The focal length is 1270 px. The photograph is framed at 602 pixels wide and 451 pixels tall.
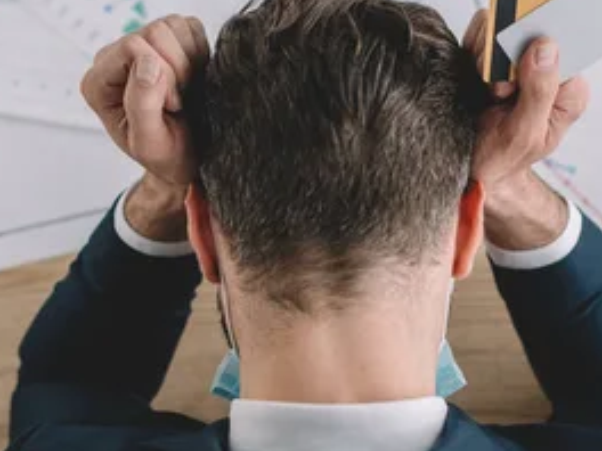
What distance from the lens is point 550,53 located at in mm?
744

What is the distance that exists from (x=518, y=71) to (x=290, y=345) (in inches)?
8.4

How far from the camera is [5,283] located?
99 centimetres

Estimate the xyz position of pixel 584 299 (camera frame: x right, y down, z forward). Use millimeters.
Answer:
(202, 53, 898)

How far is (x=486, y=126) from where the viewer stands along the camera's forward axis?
79 centimetres

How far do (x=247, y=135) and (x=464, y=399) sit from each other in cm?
32

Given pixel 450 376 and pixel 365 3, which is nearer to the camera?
pixel 365 3

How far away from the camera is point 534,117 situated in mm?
764

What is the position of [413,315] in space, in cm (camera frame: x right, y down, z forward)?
(6, 5, 72)

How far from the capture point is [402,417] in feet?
2.29

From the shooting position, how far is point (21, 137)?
1040 millimetres

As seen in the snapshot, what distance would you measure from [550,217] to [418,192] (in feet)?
0.74

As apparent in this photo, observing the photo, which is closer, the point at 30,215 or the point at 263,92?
the point at 263,92

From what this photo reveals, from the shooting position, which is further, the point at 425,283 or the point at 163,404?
the point at 163,404

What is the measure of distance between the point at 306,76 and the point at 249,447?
0.68 ft

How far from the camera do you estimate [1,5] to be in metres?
1.08

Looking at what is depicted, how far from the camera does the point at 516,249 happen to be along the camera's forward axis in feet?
2.97

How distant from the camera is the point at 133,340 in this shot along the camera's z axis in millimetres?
932

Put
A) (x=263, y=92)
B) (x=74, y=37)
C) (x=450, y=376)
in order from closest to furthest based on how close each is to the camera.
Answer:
(x=263, y=92) → (x=450, y=376) → (x=74, y=37)

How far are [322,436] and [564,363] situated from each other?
0.94 feet

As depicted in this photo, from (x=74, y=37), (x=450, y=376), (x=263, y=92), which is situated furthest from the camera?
(x=74, y=37)

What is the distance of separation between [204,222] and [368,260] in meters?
0.13

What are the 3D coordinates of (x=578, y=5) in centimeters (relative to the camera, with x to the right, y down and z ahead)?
(16, -13, 74)
